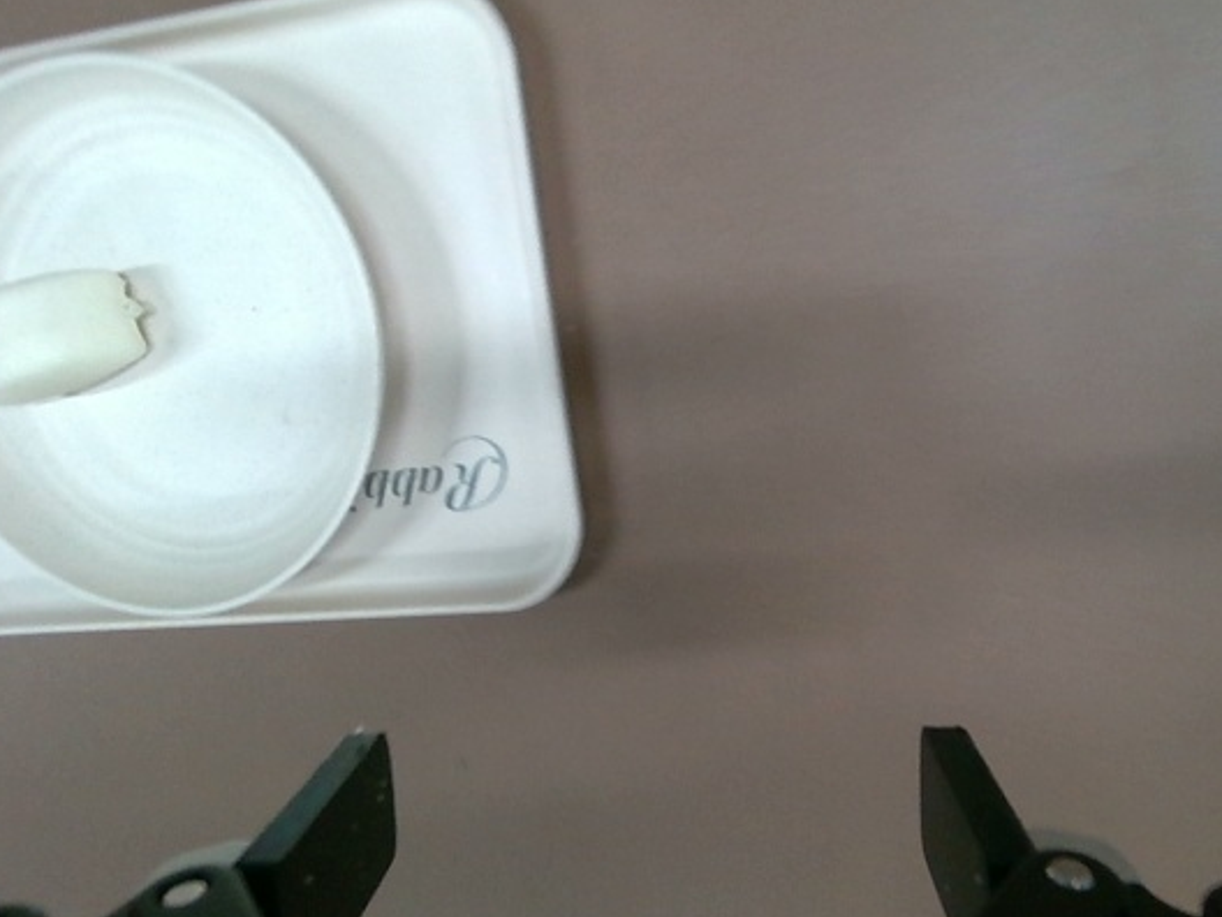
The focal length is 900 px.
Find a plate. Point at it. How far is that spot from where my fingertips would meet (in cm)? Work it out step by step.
Where the fingertips would meet: at (657, 746), depth ≈ 16.4 cm
Plate: at (179, 487), depth ≈ 35.1 cm
Ahead = object depth - fingertip depth = 35.1 - 16.4 = 18.7 cm
Right of the fingertips ≈ -20.1 cm
Down from the fingertips ≈ -3.3 cm
Distance = √(ahead² + right² + down²) = √(18.7² + (-20.1)² + (-3.3)²) = 27.7 cm
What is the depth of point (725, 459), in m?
0.31
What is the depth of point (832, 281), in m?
0.30
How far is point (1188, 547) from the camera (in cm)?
29.1
